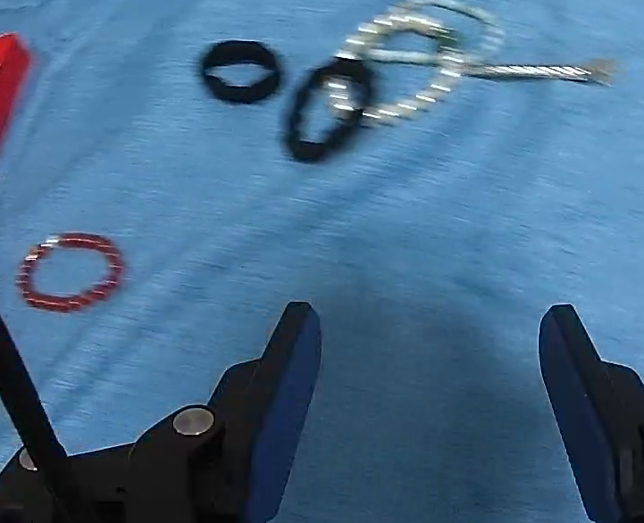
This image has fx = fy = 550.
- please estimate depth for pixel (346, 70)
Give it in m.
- 0.261 m
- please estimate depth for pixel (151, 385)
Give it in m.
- 0.215 m
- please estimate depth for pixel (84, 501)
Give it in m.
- 0.069 m
